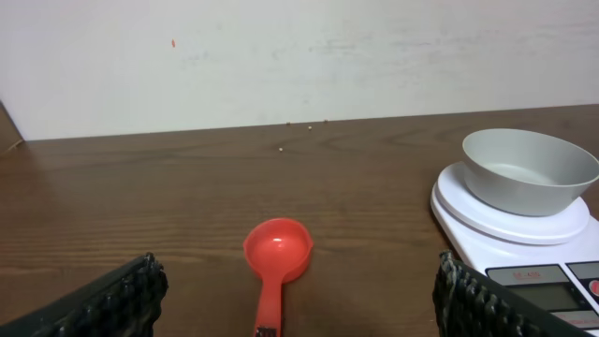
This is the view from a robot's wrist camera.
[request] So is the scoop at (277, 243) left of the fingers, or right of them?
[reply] left
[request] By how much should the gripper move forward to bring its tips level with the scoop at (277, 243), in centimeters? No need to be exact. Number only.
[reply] 17
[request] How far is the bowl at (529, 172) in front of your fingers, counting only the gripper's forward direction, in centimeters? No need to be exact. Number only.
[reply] 24
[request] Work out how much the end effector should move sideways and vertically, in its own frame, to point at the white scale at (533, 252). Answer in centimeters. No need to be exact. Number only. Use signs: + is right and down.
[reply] [21, 12]
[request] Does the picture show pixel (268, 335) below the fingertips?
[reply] Yes
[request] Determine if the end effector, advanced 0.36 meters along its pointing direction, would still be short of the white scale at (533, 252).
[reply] No
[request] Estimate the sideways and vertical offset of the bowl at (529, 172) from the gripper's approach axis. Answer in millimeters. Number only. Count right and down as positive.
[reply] [264, 86]
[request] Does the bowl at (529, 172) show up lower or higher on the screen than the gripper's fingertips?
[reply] Higher
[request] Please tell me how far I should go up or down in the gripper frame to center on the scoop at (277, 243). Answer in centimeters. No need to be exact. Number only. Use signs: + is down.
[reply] 13
